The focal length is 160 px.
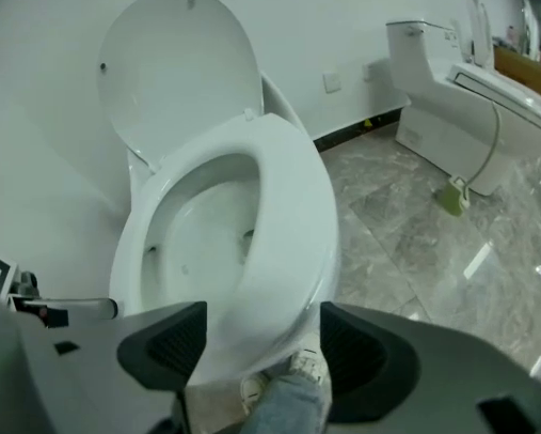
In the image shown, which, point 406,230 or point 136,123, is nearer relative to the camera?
point 136,123

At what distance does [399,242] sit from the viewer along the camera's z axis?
480 millimetres

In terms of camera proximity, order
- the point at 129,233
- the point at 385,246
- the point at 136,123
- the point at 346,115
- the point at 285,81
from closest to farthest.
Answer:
the point at 129,233 < the point at 136,123 < the point at 385,246 < the point at 285,81 < the point at 346,115

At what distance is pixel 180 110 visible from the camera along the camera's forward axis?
29.4 cm

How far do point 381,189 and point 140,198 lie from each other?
0.831 metres

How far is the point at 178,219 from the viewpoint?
1.150 feet

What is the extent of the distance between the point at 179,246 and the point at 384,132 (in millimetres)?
1195

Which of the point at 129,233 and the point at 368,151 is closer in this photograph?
the point at 129,233

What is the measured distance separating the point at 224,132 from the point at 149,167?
0.730 ft

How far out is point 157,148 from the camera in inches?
12.85

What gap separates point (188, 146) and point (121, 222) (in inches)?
28.47

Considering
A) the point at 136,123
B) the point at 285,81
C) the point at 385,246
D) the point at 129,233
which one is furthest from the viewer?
the point at 285,81

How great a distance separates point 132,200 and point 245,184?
0.276 meters

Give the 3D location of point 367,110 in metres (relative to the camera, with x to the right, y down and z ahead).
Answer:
(0.562, -0.607, 0.766)

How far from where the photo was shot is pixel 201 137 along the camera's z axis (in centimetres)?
32.5

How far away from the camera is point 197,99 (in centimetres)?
28.8

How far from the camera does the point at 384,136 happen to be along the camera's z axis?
80.7 centimetres

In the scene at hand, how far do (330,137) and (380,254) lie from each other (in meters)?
0.665

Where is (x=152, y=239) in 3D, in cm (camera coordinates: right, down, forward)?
(-22.7, 4.3, 26.1)

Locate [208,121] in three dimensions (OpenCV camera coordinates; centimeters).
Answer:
(-13.5, -21.6, 31.7)

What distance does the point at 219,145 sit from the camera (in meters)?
0.286

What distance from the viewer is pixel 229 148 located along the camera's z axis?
27.8cm

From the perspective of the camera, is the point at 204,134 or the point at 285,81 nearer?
the point at 204,134
